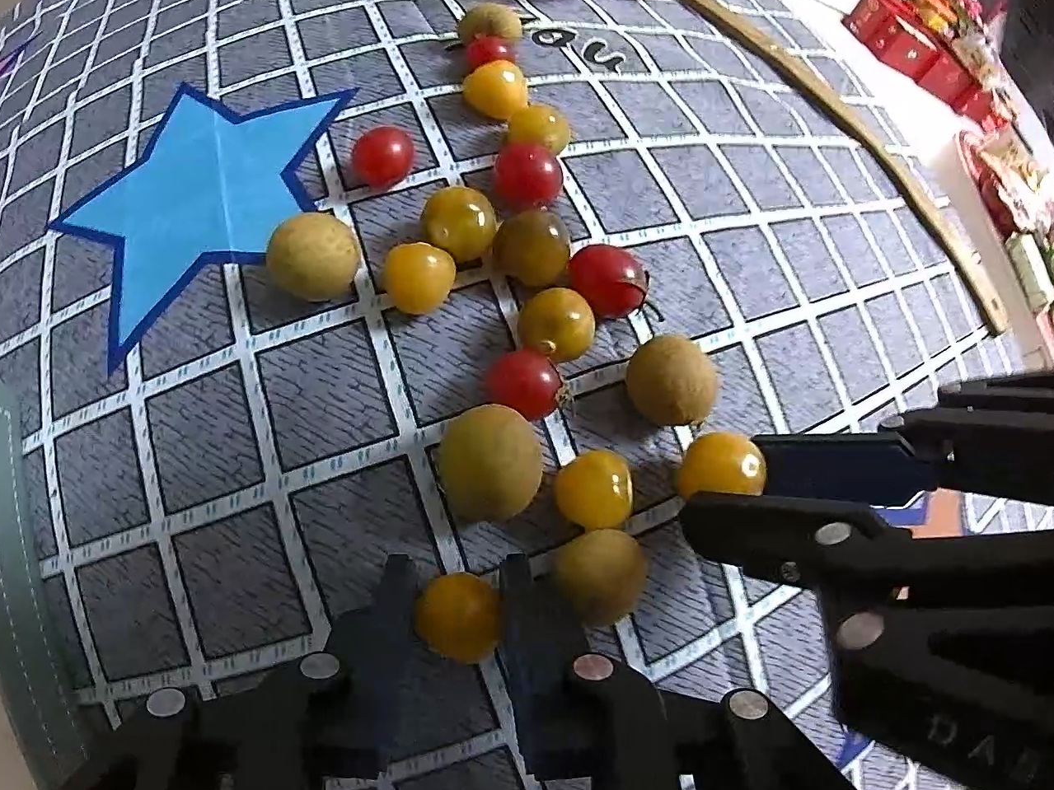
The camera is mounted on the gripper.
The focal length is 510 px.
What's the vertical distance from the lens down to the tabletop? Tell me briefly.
The lens's height over the tabletop is 13.1 centimeters.
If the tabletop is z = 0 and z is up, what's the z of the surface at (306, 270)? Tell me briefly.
Relative to the tabletop, the height of the surface at (306, 270) is 1.9 centimeters.
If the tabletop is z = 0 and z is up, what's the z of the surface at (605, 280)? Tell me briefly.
The surface at (605, 280) is 1.6 centimeters above the tabletop.
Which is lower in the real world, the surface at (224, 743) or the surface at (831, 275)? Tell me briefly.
Of the surface at (224, 743) and the surface at (831, 275), the surface at (831, 275) is lower.
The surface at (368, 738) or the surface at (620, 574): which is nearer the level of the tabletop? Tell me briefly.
The one that's lower is the surface at (620, 574).
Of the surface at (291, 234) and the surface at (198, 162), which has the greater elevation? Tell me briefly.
Of the surface at (291, 234) and the surface at (198, 162), the surface at (291, 234) is higher.
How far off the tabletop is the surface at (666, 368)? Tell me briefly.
The surface at (666, 368) is 1.9 centimeters above the tabletop.
